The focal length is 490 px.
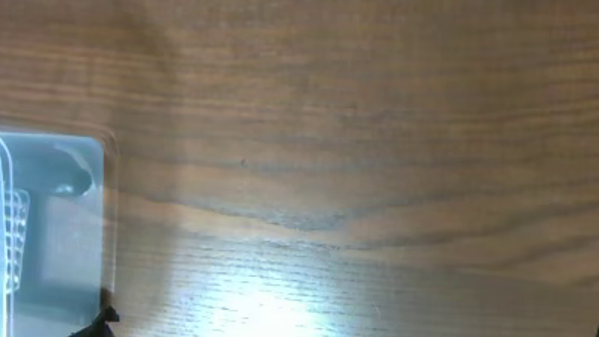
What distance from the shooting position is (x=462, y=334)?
0.937 feet

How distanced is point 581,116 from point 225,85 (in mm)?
210

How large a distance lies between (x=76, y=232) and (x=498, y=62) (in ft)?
0.94

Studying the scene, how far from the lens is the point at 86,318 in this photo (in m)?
0.34

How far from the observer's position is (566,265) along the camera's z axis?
26.6cm

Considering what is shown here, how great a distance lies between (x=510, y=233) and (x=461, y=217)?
3.0 cm

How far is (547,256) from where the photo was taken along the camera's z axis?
0.27 m

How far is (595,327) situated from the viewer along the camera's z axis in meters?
0.27

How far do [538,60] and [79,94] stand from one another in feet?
0.94

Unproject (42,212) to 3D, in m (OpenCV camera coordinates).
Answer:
(-0.163, 0.029, 0.331)

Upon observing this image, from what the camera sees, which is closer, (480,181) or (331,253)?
(480,181)

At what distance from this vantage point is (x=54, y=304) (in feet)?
1.09

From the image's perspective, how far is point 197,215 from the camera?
0.32 meters

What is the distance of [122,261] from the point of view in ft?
1.11

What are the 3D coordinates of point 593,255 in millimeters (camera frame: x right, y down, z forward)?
(169, 50, 262)

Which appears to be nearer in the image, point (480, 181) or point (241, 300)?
point (480, 181)

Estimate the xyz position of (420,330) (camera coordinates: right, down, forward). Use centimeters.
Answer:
(7.5, 10.0, 29.2)

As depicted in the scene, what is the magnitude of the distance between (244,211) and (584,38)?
0.730 feet

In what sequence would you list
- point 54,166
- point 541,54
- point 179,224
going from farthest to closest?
point 179,224
point 54,166
point 541,54

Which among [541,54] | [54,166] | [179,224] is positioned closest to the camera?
[541,54]

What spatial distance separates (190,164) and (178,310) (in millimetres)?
99

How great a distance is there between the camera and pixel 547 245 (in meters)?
0.27

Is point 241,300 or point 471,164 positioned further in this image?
point 241,300
